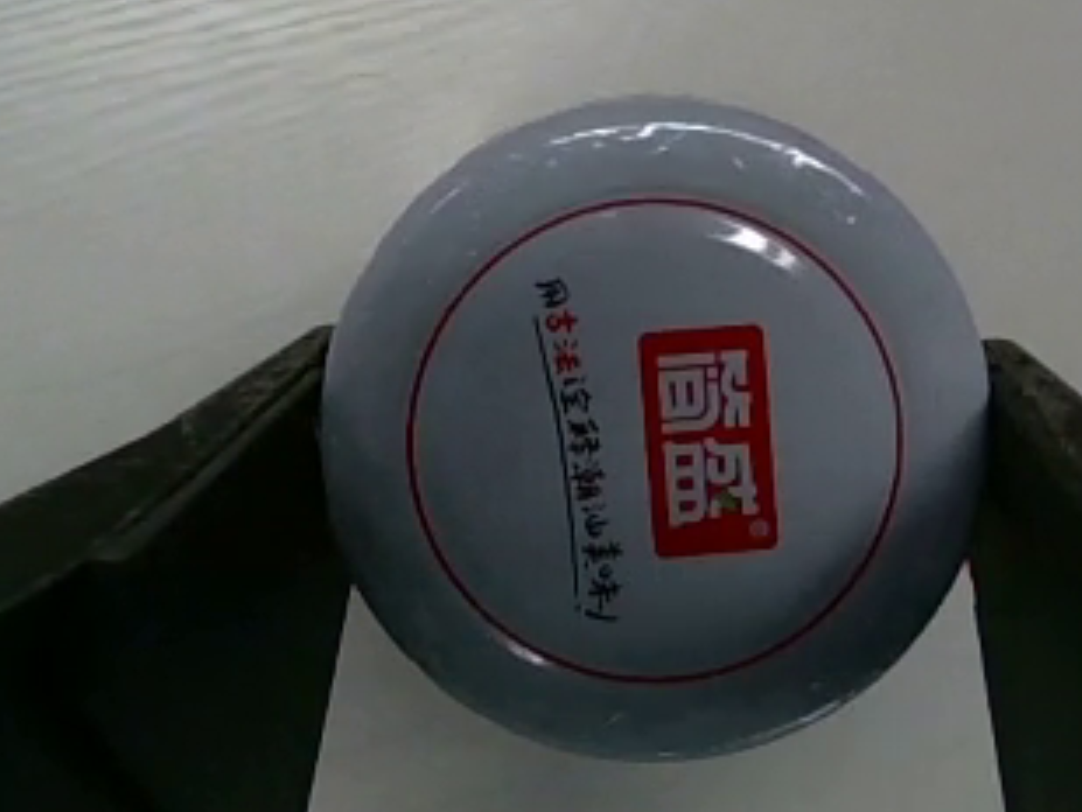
Question: Does a 30 millimeters opening suffice to grasp the silver-lidded jar across its width? Write 1 for yes and 0 for no.
Answer: 0

Question: Along the viewing direction, how far away is the silver-lidded jar? [millimetres]
Answer: 121 millimeters

